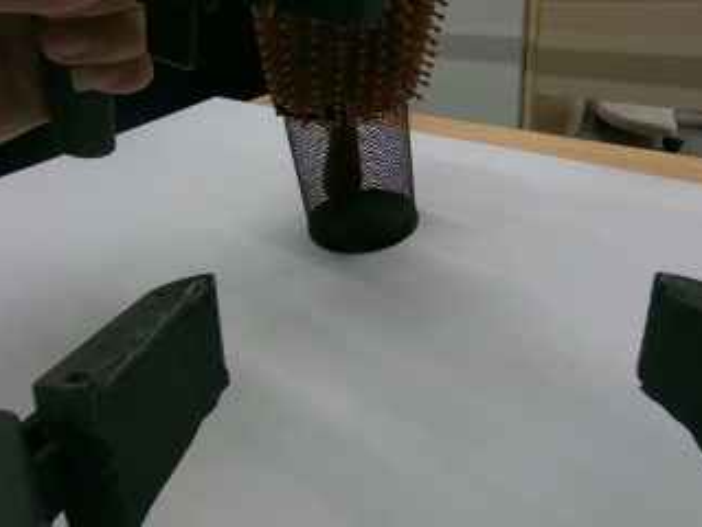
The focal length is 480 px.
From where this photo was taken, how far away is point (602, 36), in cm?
roughly 121.7 cm
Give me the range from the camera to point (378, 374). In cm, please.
roughly 24.1 cm
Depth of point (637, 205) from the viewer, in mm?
roughly 329 mm
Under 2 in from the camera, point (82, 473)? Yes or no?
no
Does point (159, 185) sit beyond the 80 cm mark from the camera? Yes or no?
no
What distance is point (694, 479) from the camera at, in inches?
roughly 6.8 in
